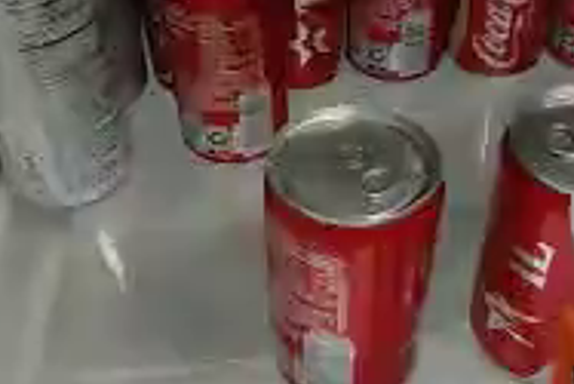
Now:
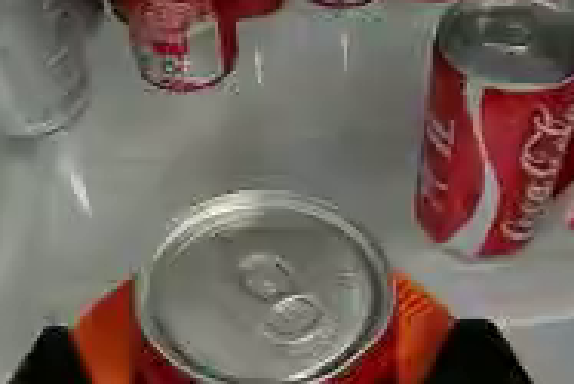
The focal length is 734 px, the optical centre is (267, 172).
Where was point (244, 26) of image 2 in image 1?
[294, 96]
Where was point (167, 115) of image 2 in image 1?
[212, 187]
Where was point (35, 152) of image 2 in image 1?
[71, 224]
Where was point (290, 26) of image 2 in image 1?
[341, 97]
